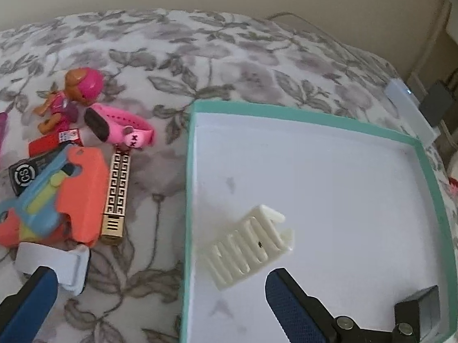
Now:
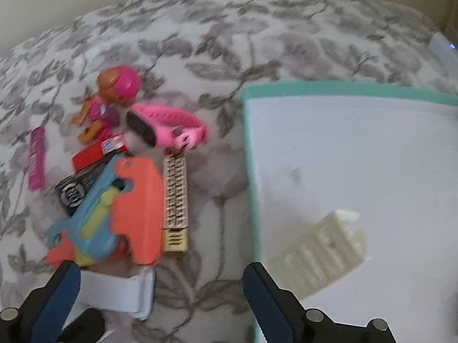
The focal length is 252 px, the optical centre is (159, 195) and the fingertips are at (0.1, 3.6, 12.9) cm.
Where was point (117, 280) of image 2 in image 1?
[54, 251]
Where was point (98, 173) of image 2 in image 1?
[51, 158]
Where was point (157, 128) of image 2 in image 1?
[111, 126]
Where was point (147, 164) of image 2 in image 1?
[97, 154]
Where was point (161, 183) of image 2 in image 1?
[107, 174]
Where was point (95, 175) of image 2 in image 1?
[48, 159]
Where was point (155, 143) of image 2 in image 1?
[106, 138]
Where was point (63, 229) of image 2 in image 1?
[10, 208]
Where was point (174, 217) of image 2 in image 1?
[114, 205]
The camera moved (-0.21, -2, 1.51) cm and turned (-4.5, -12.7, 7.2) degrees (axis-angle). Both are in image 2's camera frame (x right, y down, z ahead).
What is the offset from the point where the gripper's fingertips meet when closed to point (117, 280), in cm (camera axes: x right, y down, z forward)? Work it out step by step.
Match in image 1: (54, 251)
Lens distortion: large, but it mostly cancels out here
Corrected for the turn = (54, 251) rotated by (4.5, 12.7, -7.2) degrees = (122, 236)
Shift in y = 236 − 280 = -44 px
Pixels from centre = 236 − 195 = 41 px
Depth = (focal length × move down − pixels from centre × move ahead) ÷ shift = (252 × (-2) − 41 × 1.51) ÷ (-44) = (-504 − 61.91) ÷ (-44) = -565.91 ÷ (-44) = 12.9 cm
Right of the camera ≈ -2.3 cm
Down from the camera ≈ 4.6 cm
Offset = (right, down, depth) − fingertips = (-2.3, 4.6, 12.9) − (0.1, 3.6, 12.9) = (-2.4, 1.0, 0.0) cm
Would closing now pinch that exact spot? maybe
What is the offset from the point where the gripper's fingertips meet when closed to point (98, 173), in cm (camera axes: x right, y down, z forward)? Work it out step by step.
Match in image 1: (51, 158)
Lens distortion: small
Corrected for the turn = (51, 158) rotated by (4.5, 12.7, -7.2) degrees = (107, 150)
Shift in y = 150 − 173 = -23 px
Pixels from centre = 150 − 195 = -45 px
Depth = (focal length × move down − pixels from centre × move ahead) ÷ shift = (252 × (-2) − (-45) × 1.51) ÷ (-23) = (-504 − (-67.95)) ÷ (-23) = -436.05 ÷ (-23) = 19.0 cm
Right of the camera = (x − centre x) × depth ÷ focal length = (98 − 159) × 19.0 ÷ 252 = -4.6 cm
Down from the camera = (y − centre y) × depth ÷ focal length = (173 − 195) × 19.0 ÷ 252 = -1.7 cm
Offset = (right, down, depth) − fingertips = (-4.6, -1.7, 19.0) − (0.1, 3.6, 12.9) = (-4.7, -5.3, 6.1) cm
Would closing now pinch that exact spot? no
